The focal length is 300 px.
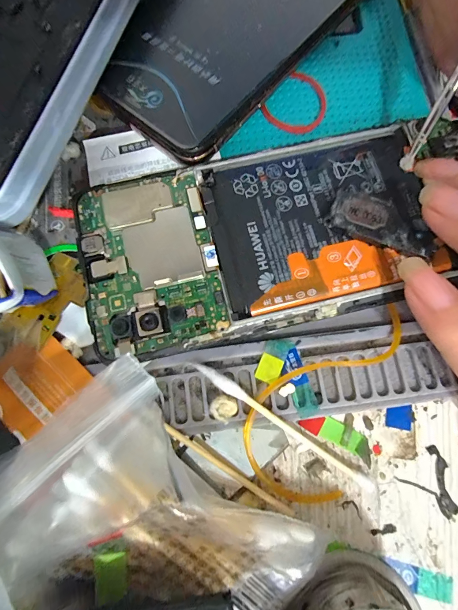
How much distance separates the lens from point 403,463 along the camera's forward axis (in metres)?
0.117

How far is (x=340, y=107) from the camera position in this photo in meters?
0.140

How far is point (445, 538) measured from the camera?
11.1cm

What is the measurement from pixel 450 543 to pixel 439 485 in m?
0.019

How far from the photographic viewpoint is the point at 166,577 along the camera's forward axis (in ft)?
0.263

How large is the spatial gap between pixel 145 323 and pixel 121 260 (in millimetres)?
27

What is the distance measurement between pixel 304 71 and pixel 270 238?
3.70 inches

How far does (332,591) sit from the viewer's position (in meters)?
0.099

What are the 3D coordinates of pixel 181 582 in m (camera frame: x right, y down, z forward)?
(-0.013, 0.074, 0.078)

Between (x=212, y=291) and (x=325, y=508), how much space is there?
93mm

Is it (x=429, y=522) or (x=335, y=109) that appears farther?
(x=335, y=109)

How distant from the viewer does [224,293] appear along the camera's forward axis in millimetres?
112

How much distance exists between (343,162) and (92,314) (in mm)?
116

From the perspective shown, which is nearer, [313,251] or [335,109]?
[313,251]

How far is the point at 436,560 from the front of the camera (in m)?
0.109

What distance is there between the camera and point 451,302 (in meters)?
0.094

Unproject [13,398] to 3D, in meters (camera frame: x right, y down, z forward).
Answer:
(-0.081, 0.035, 0.109)

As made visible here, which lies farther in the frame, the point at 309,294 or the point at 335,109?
the point at 335,109

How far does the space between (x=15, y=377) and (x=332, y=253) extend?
13.0 centimetres

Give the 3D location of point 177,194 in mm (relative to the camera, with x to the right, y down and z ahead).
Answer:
(-21, -45, 120)

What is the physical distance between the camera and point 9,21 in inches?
4.64
